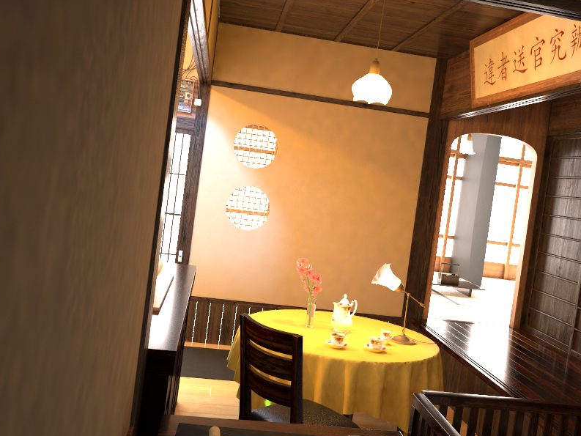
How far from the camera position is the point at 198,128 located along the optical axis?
20.1ft

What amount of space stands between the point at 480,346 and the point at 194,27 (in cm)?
362

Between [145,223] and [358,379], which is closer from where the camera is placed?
[145,223]

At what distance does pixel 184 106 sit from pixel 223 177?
0.75m

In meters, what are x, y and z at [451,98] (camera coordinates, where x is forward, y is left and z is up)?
(6.09, -1.53, 1.13)

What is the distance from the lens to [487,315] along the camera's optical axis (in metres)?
7.21

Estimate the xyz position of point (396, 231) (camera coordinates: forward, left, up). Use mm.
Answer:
(6410, -1047, -131)

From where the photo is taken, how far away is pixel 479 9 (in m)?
4.58

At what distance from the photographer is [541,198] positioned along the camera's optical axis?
6.54 metres

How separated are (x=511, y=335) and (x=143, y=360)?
15.7ft

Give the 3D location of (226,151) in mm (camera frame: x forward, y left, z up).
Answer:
(6172, 603, 633)

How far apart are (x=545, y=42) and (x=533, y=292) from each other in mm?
3140

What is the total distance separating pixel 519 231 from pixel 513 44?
38.1 ft

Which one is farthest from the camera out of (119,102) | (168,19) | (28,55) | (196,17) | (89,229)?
(196,17)

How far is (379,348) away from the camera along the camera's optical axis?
393 centimetres

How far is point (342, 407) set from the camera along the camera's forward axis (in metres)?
3.67

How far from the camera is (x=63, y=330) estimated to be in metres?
0.95

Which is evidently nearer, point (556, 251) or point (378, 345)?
point (378, 345)

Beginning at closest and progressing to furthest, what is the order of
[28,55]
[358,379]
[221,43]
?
[28,55] → [358,379] → [221,43]

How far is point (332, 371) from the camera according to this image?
3.69m

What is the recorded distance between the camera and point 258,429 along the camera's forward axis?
7.57ft

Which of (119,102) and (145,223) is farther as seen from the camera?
(145,223)

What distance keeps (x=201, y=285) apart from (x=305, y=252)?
1.04 m
